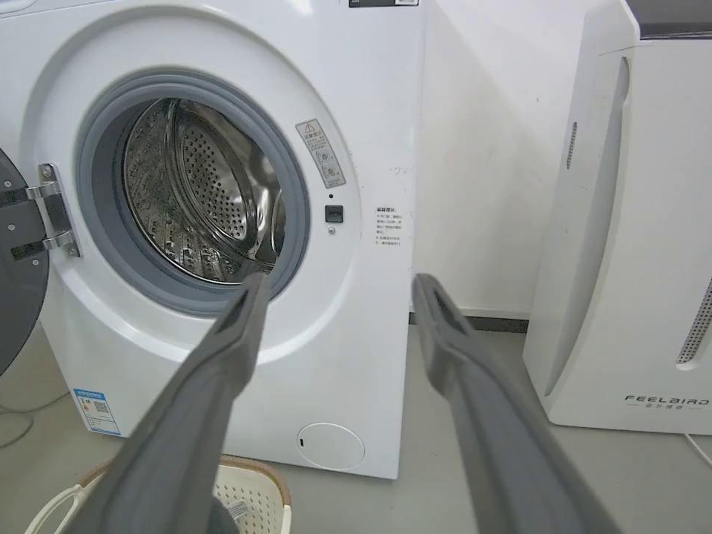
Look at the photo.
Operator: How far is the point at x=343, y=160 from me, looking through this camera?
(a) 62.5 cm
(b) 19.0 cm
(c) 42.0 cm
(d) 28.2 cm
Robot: c
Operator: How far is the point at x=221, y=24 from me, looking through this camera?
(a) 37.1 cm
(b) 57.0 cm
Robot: a
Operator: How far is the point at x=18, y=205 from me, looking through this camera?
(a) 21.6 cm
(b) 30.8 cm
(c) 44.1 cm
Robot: c
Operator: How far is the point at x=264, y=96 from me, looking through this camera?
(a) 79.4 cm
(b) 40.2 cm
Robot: b
